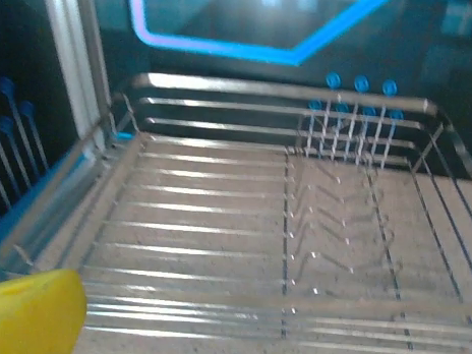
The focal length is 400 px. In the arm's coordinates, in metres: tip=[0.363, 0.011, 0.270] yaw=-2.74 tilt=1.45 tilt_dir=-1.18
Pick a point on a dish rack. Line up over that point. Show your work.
Dish rack: pixel (245, 210)
Spot straight below the gripper: below the picture
Error right in the picture: about -0.016 m
Error up in the picture: about 0.301 m
Picture right, in the arm's axes = (cos(yaw), sin(yaw)) = (cos(-2.74), sin(-2.74)) = (-0.920, -0.391)
Picture up, in the arm's axes = (-sin(yaw), cos(yaw)) = (0.391, -0.920)
Move = error right * picture right + error up * picture up = -0.016 * (-0.920, -0.391) + 0.301 * (0.391, -0.920) = (0.132, -0.271) m
Goal = tip + move = (0.363, 0.011) + (0.132, -0.271) = (0.495, -0.260) m
Length of the move = sqrt(0.132^2 + (-0.271)^2) = 0.301 m
Lined up before moving (within 0.02 m)? 0.301 >= 0.02, so no
